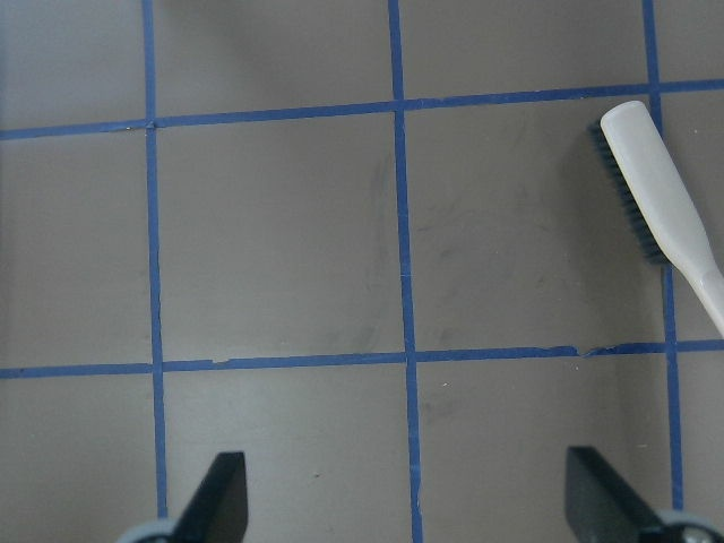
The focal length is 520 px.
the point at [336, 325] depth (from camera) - 50 cm
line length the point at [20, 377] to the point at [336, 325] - 32 cm
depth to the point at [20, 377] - 52 cm
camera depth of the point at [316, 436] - 50 cm
